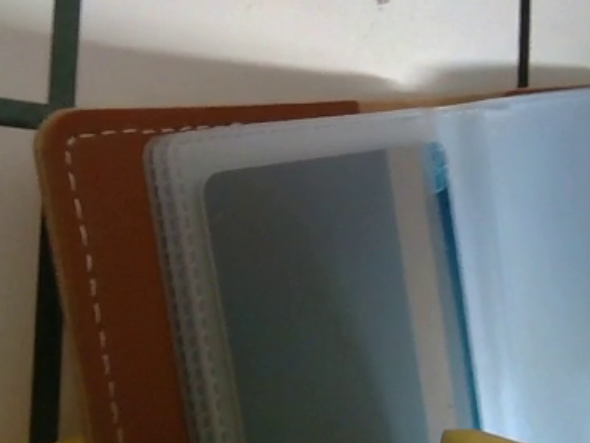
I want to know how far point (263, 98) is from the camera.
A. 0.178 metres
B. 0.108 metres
B
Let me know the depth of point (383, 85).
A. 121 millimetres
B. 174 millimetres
A
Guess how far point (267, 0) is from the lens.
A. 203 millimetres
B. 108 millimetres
B
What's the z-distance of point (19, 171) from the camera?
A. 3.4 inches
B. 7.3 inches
A
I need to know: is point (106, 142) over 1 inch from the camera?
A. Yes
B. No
A
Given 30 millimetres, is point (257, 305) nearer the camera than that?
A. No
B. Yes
A
